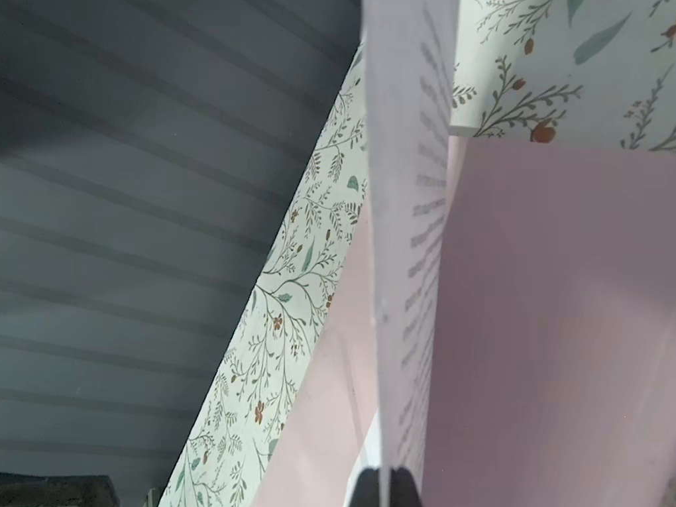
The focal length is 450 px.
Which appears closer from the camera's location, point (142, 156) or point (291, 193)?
point (142, 156)

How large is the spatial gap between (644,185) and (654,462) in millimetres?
102

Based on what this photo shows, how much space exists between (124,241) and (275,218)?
0.157 metres

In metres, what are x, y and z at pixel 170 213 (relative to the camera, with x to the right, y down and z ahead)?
(-0.175, -0.041, 0.499)

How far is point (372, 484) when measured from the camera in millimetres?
87

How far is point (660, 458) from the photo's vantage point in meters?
0.146

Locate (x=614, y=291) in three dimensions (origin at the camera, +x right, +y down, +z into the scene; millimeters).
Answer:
(115, 15, 174)

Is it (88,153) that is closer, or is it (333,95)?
(88,153)

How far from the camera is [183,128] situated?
18.68 inches

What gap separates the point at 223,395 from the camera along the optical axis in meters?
0.494

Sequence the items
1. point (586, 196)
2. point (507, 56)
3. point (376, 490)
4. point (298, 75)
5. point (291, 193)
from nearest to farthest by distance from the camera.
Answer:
1. point (376, 490)
2. point (586, 196)
3. point (507, 56)
4. point (298, 75)
5. point (291, 193)

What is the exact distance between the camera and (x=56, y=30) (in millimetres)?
411

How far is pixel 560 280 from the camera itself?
19.7 centimetres

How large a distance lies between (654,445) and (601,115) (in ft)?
0.453

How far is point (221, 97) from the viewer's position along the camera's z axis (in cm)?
47.7

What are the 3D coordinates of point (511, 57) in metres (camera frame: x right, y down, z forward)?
(0.109, -0.114, 0.264)

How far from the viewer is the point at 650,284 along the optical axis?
0.163 metres

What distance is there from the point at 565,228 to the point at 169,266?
0.432 m

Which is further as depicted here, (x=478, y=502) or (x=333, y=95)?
(x=333, y=95)

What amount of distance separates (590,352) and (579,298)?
0.074 ft

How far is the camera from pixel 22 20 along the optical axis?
0.401 meters

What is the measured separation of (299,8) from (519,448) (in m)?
0.446

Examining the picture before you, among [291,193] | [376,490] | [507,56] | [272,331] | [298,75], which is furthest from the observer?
[291,193]
